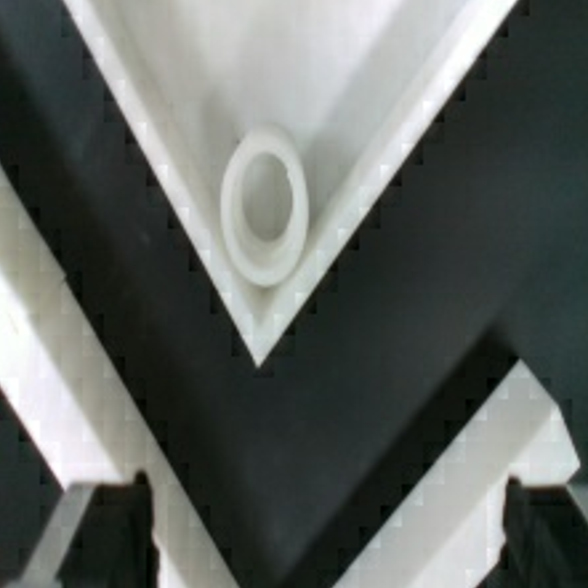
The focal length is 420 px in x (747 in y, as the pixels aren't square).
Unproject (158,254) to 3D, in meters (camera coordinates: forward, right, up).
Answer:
(0.179, -0.058, 0.010)

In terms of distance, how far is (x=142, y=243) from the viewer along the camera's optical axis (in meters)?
0.178

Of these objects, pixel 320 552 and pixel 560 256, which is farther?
pixel 320 552

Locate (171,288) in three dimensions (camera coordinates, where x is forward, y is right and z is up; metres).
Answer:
(0.182, -0.053, 0.001)

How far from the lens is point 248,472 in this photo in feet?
0.648

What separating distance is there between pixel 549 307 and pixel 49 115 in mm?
215

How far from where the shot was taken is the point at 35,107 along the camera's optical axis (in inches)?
6.65

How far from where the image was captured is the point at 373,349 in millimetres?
187

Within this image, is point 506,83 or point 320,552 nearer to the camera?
point 506,83

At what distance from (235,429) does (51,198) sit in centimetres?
9.4

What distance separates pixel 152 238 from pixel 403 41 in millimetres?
111

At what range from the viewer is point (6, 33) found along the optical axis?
0.164 m

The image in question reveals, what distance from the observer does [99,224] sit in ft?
0.580

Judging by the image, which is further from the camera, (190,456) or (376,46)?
(190,456)

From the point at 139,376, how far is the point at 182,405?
2.0cm

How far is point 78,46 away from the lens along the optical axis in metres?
0.165

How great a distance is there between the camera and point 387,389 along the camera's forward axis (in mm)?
191

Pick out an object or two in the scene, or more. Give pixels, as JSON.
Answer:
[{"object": "round socket", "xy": [267, 203]}]
